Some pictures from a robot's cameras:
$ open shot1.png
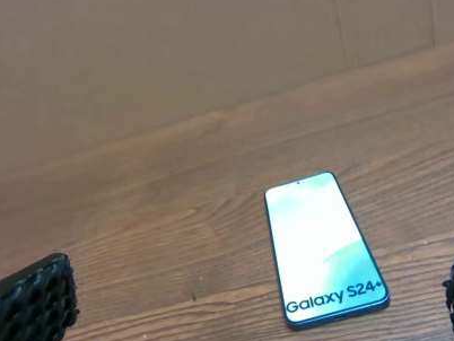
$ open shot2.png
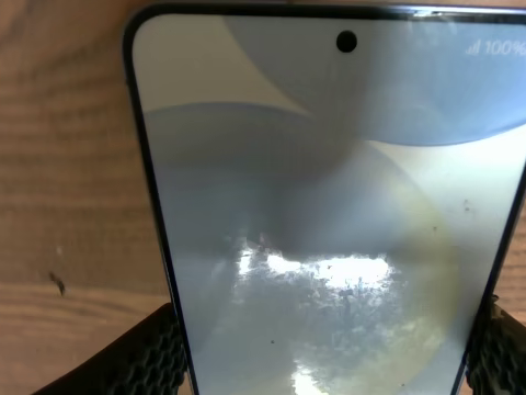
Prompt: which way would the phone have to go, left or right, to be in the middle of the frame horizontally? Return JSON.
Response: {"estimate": "left"}

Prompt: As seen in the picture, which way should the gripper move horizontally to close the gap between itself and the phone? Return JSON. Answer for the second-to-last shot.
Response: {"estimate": "right"}

